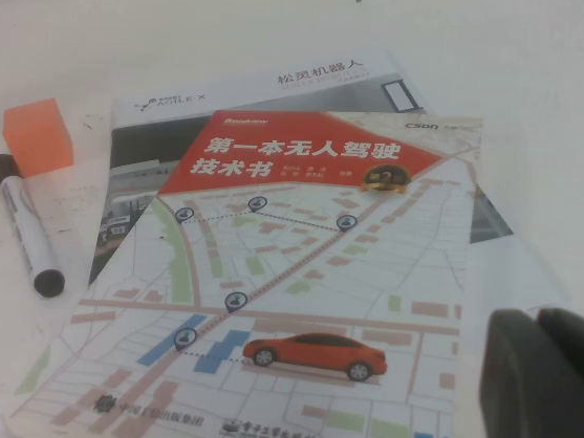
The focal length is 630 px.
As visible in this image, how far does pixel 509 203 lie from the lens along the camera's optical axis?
323mm

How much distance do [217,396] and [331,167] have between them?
15.3 cm

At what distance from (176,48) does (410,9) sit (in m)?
0.194

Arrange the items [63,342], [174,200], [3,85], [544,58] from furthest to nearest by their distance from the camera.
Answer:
1. [3,85]
2. [544,58]
3. [174,200]
4. [63,342]

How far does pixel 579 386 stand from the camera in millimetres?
86

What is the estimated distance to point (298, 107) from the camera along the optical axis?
42.6 cm

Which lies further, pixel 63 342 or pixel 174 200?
pixel 174 200

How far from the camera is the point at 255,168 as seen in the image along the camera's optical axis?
1.178 ft

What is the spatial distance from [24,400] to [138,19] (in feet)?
1.385

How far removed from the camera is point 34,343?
290mm

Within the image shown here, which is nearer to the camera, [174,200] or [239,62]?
[174,200]

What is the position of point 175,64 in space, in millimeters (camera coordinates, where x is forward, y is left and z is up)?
(506, 92, 123)

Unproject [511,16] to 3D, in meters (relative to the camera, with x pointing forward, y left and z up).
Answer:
(0.492, -0.166, 0.154)

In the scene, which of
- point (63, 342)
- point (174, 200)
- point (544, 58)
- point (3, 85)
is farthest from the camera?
point (3, 85)

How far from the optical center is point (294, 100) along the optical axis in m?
0.435

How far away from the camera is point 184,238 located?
0.323 m

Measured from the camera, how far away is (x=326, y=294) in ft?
0.926

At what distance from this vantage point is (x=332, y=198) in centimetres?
33.2

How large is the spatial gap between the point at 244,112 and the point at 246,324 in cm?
17.7

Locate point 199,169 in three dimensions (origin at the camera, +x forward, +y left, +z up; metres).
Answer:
(0.368, 0.054, 0.029)

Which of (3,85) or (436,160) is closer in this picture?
(436,160)

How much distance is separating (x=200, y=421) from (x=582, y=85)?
0.313 meters
